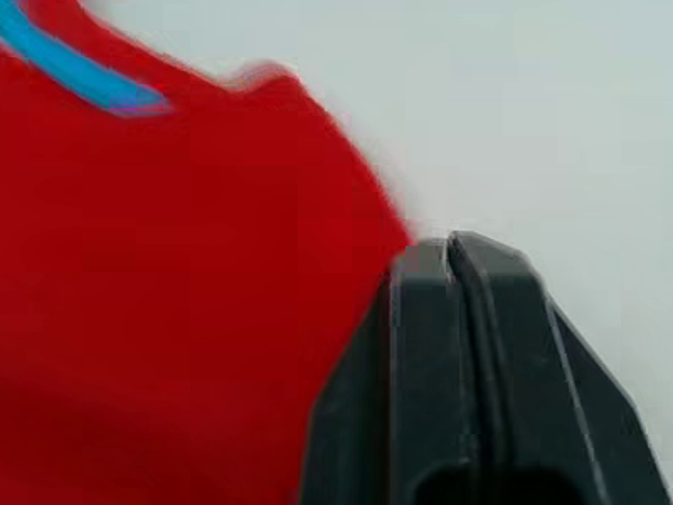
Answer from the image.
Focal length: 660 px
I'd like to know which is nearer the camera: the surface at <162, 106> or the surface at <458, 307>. the surface at <458, 307>
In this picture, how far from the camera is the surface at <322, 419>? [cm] 6.2 centimetres
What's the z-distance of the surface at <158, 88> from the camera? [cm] 16.5 centimetres
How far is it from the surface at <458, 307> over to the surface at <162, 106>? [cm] 10.9 centimetres
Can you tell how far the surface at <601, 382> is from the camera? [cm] 6.2 centimetres
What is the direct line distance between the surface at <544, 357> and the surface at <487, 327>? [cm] 0.6 centimetres
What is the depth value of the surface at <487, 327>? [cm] 6.5 centimetres
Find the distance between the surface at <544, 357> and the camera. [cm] 6.1 centimetres
